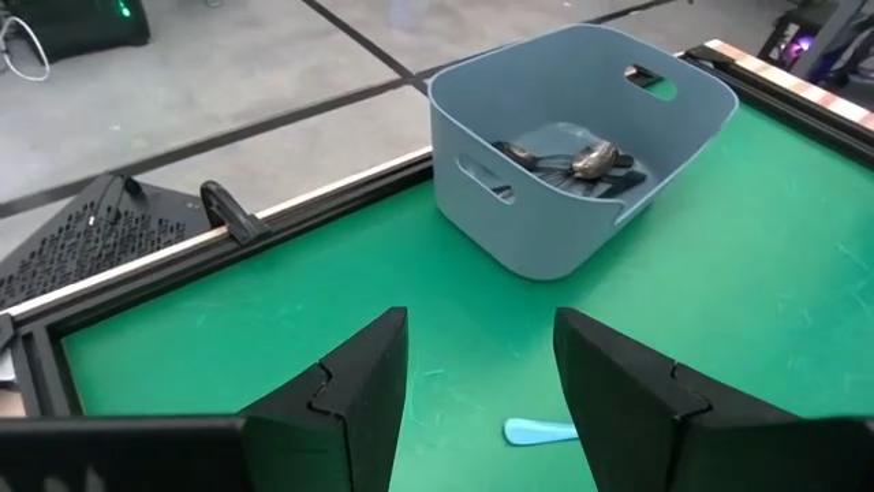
I want to know how far the grey-blue bin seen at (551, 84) is from the camera.
48.2 centimeters
Under 50 centimeters from my fingertips to the light-blue-handled spoon?
yes
If the end effector should aim straight at the grey-blue bin, what in-plane move is needed?
right: 10.8 centimeters; up: 6.2 centimeters
